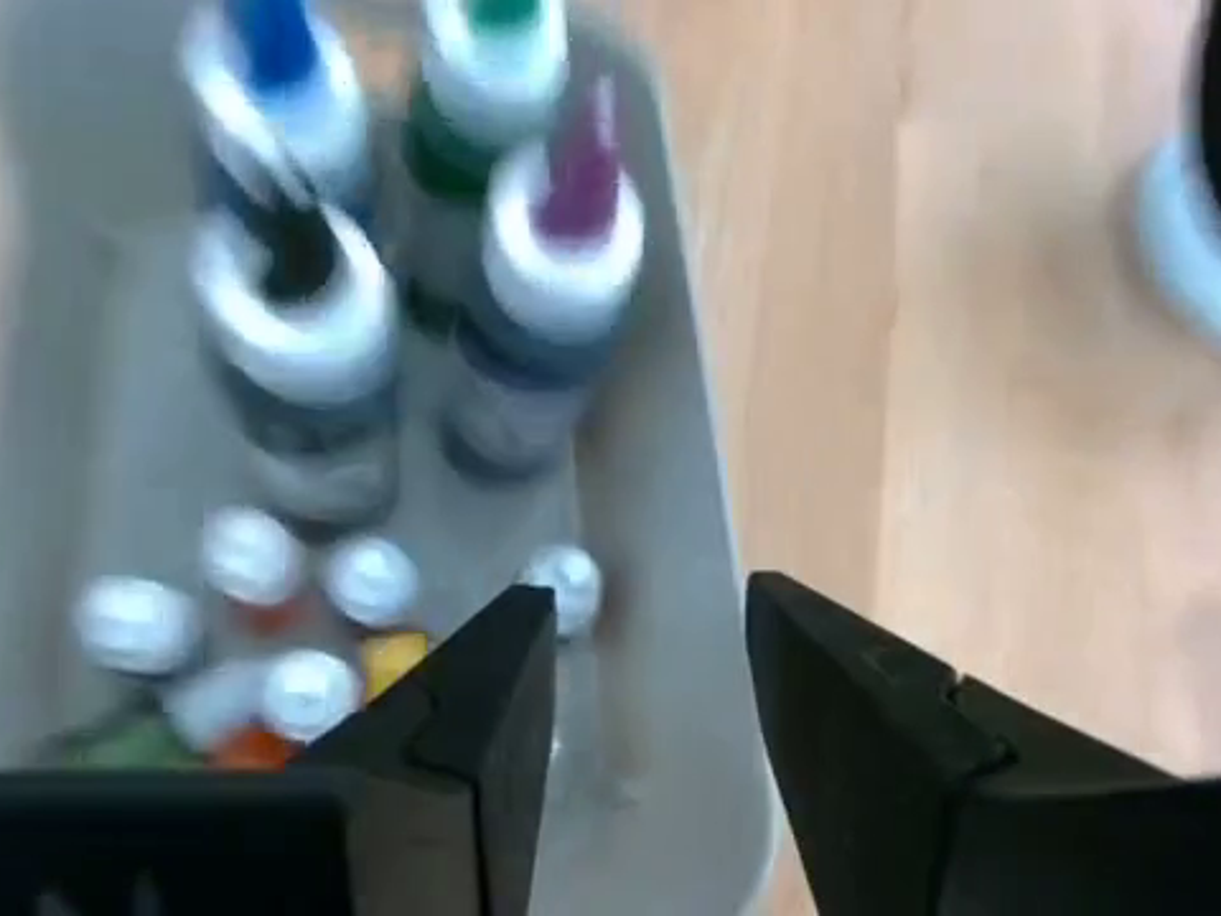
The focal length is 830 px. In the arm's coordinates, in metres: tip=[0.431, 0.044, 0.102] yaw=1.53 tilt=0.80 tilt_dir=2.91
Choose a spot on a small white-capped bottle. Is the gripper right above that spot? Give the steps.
Small white-capped bottle: at (138, 622)
Where the gripper would land: (533, 708)
Gap right in the image ≈ -0.083 m
Gap up in the image ≈ 0.008 m
Image right, in the arm's axes = (cos(yaw), sin(yaw)) = (cos(1.53), sin(1.53)) = (0.041, 0.999)
Image up, in the arm's axes = (-sin(yaw), cos(yaw)) = (-0.999, 0.041)
Move = gap right * image right + gap up * image up = -0.083 * (0.041, 0.999) + 0.008 * (-0.999, 0.041) = (-0.011, -0.083) m
Target = tip + move = (0.431, 0.044) + (-0.011, -0.083) = (0.420, -0.039) m
Length of the move = sqrt((-0.011)^2 + (-0.083)^2) = 0.084 m
Lined up (within 0.02 m)? 0.084 >= 0.02, so no
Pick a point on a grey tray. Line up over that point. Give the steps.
Grey tray: at (108, 456)
Where the gripper would land: (533, 708)
Gap right in the image ≈ -0.109 m
Gap up in the image ≈ 0.055 m
Image right, in the arm's axes = (cos(yaw), sin(yaw)) = (cos(1.53), sin(1.53)) = (0.041, 0.999)
Image up, in the arm's axes = (-sin(yaw), cos(yaw)) = (-0.999, 0.041)
Move = gap right * image right + gap up * image up = -0.109 * (0.041, 0.999) + 0.055 * (-0.999, 0.041) = (-0.059, -0.107) m
Target = tip + move = (0.431, 0.044) + (-0.059, -0.107) = (0.372, -0.063) m
Length of the move = sqrt((-0.059)^2 + (-0.107)^2) = 0.122 m
Lined up already (within 0.02 m)? 0.122 >= 0.02, so no
